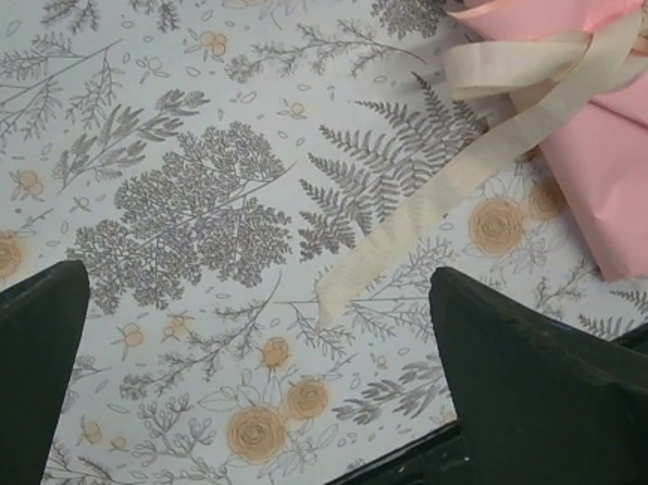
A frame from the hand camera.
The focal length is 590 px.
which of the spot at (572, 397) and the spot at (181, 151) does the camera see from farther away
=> The spot at (181, 151)
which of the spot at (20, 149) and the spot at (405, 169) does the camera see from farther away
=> The spot at (405, 169)
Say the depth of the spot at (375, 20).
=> 379 mm
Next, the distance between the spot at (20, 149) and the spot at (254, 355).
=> 199 mm
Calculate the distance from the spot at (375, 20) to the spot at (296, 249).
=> 159 mm
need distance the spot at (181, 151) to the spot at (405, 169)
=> 148 mm
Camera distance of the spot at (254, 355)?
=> 390 mm
